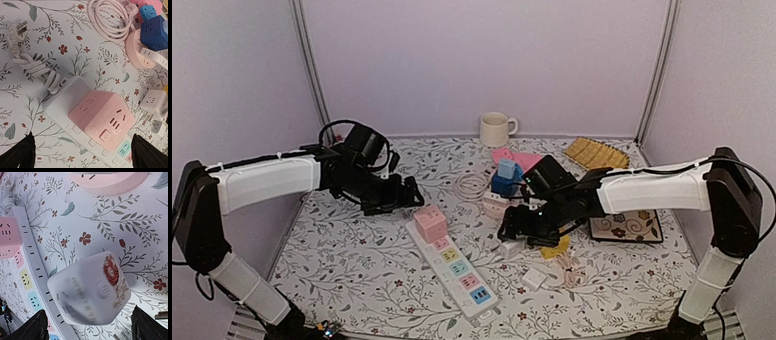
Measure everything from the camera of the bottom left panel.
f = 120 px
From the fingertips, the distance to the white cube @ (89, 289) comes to 29 mm.
